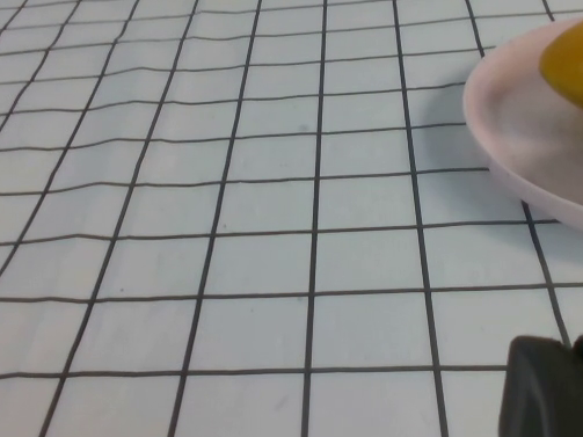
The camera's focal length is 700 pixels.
Seen from the camera, pixel (241, 216) lies at a depth of 34.6 centimeters.
When pixel (576, 246) and the pink plate located at (529, 151) are compared by camera distance, the farther is the pink plate located at (529, 151).
Of pixel (2, 13) and pixel (367, 290), the one with the larger depth is pixel (2, 13).
Along the camera's viewing axis, pixel (356, 81) is 43.1 centimeters out.
From where the picture was taken, pixel (446, 376) is about 26.0 centimeters away.
Seen from the camera, pixel (248, 285) lies at a depth of 30.9 centimeters.
distance from the pink plate located at (529, 151) to pixel (356, 81) is roughly 12.2 centimeters
